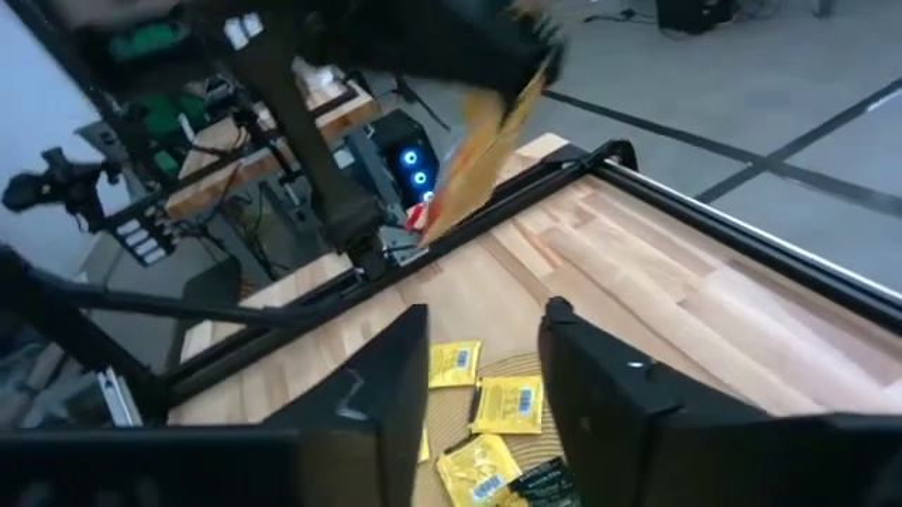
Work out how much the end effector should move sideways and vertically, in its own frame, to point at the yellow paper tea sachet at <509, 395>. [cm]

right: 5.0, down: 24.2

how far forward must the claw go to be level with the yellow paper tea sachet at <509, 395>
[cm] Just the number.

28.5

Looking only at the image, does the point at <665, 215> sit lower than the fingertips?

no

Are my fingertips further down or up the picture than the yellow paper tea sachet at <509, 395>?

up

